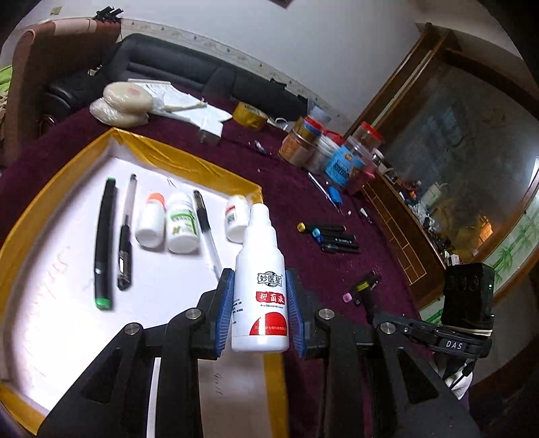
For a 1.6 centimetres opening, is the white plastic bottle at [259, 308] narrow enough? No
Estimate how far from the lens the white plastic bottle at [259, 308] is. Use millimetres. 96 millimetres
